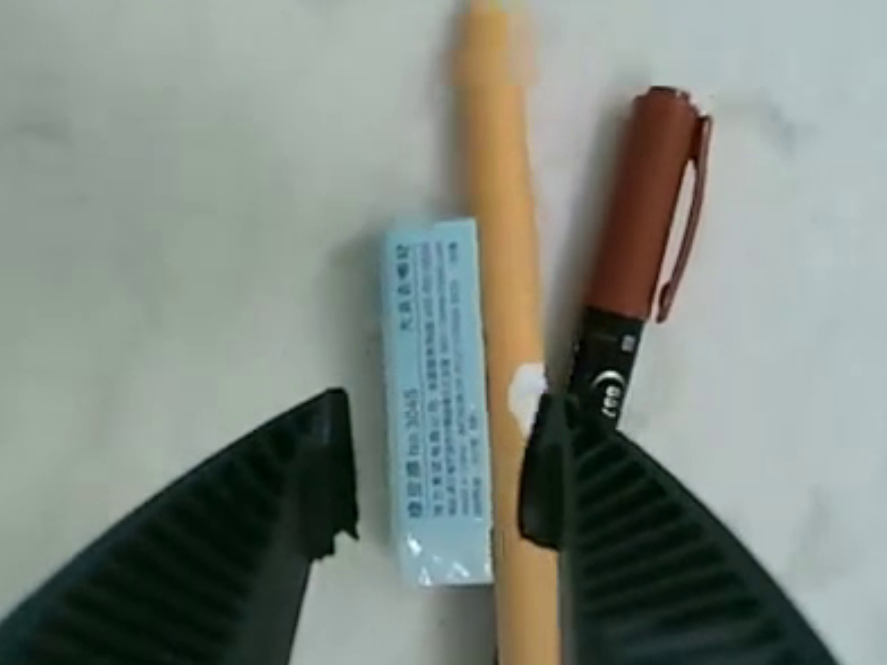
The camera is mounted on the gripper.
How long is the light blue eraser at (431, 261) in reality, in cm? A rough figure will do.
6 centimeters.
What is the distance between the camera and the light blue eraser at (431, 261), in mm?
181 millimeters.
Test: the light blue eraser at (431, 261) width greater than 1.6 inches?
No.
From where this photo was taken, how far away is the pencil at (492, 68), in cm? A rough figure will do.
19 centimeters.
